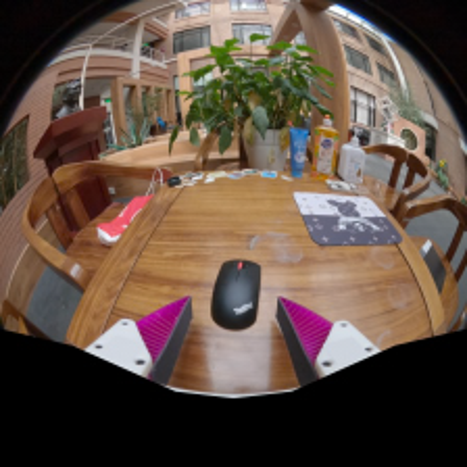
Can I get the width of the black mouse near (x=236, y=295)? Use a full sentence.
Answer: The true width of the black mouse near (x=236, y=295) is 0.054 m.
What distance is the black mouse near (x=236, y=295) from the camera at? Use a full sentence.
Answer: The estimated depth of the black mouse near (x=236, y=295) from the camera is 0.199 m.
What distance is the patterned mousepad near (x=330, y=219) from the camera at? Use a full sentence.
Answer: Looking through the camera, the patterned mousepad near (x=330, y=219) is about 0.350 m away.
